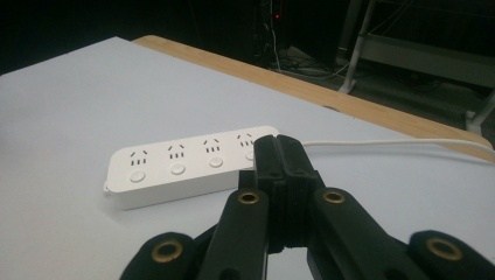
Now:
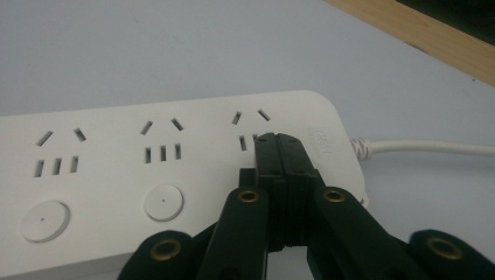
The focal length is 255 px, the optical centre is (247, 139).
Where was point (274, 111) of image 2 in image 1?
[253, 133]
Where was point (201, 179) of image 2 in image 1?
[227, 155]
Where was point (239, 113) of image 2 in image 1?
[239, 135]
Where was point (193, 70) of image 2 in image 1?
[216, 127]
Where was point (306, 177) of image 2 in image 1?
on the gripper
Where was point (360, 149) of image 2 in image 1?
hidden
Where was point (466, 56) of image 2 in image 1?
[357, 108]
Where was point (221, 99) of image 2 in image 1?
[231, 131]
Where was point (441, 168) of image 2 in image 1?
[335, 154]
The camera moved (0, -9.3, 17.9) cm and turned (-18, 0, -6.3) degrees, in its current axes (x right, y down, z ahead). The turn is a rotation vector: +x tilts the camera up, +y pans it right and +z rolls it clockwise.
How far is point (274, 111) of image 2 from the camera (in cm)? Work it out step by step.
In image 1: (253, 133)
Lens distortion: small
Without the rotation = (253, 133) rotated by (18, 0, 6.3) degrees = (259, 50)
Disparity in y = 50 − 111 = -61 px
Pixels from centre = 50 − 139 = -89 px
Depth = (focal length × move down − pixels from centre × move ahead) / disparity = (255 × (-9.3) − (-89) × 17.9) / (-61) = (-2371.5 − (-1593.1)) / (-61) = -778.4 / (-61) = 12.8 cm
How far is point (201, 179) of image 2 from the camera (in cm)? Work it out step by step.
In image 1: (227, 155)
Lens distortion: small
Without the rotation = (227, 155) rotated by (18, 0, 6.3) degrees = (229, 71)
Disparity in y = 71 − 179 = -108 px
Pixels from centre = 71 − 139 = -68 px
Depth = (focal length × move down − pixels from centre × move ahead) / disparity = (255 × (-9.3) − (-68) × 17.9) / (-108) = (-2371.5 − (-1217.2)) / (-108) = -1154.3 / (-108) = 10.7 cm
